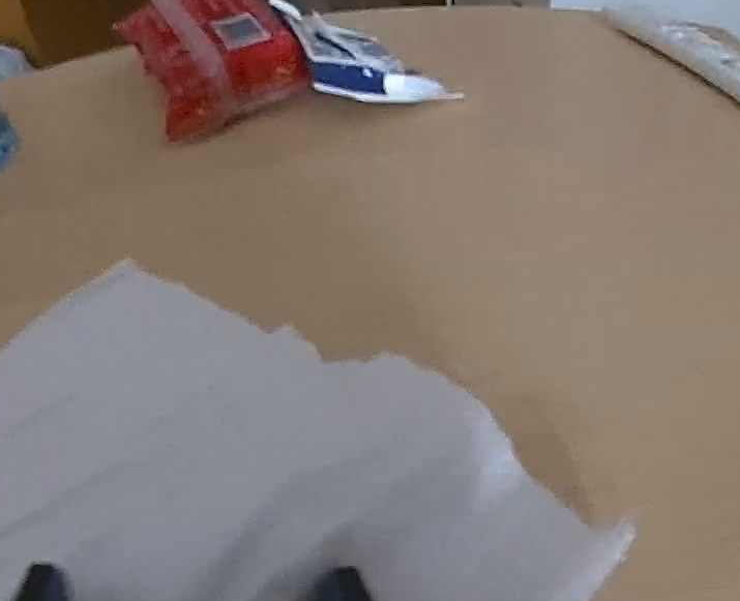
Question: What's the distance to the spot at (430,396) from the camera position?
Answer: The depth is 14.3 cm.

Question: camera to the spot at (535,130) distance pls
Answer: Roughly 27.7 cm from the viewpoint.

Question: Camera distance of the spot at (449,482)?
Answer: I'd estimate 13.0 cm.

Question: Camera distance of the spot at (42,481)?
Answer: About 14.2 cm from the camera.

